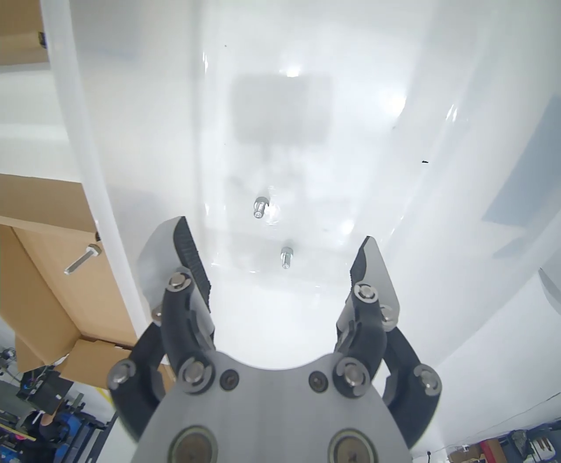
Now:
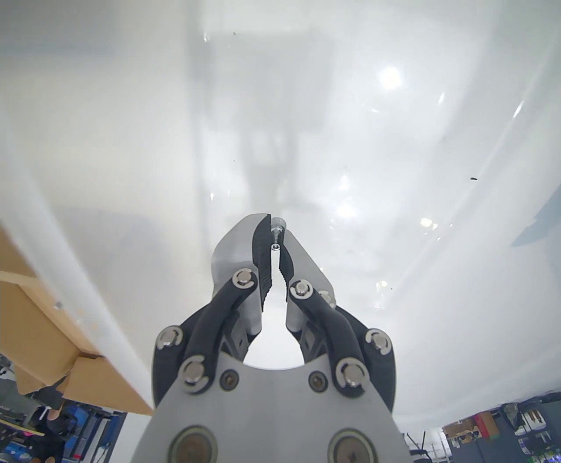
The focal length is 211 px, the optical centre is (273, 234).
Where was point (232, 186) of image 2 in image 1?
[224, 167]
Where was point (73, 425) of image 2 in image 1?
[65, 432]
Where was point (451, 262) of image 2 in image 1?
[417, 243]
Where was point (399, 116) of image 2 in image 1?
[354, 109]
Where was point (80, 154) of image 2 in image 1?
[104, 138]
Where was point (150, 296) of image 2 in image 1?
hidden
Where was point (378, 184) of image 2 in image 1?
[343, 167]
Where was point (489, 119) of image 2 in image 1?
[431, 110]
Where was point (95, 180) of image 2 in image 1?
[114, 161]
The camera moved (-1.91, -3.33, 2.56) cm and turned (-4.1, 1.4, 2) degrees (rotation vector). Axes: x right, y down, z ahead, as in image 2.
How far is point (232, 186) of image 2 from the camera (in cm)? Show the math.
Same point in image 1: (224, 167)
Lens distortion: small
With the camera's turn undone = (224, 167) rotated by (4.1, -1.4, -2) degrees = (215, 151)
Shift in y = 151 − 186 = -35 px
Pixels from centre = 151 − 234 = -83 px
Depth = (focal length × move down − pixels from centre × move ahead) ÷ shift = (211 × (-3.33) − (-83) × 2.56) ÷ (-35) = (-702.63 − (-212.48)) ÷ (-35) = -490.15 ÷ (-35) = 14.0 cm
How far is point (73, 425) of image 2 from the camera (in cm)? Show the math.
Same point in image 1: (65, 432)
Lens distortion: too large to triangulate
Depth by eye ≈ 309.4 cm
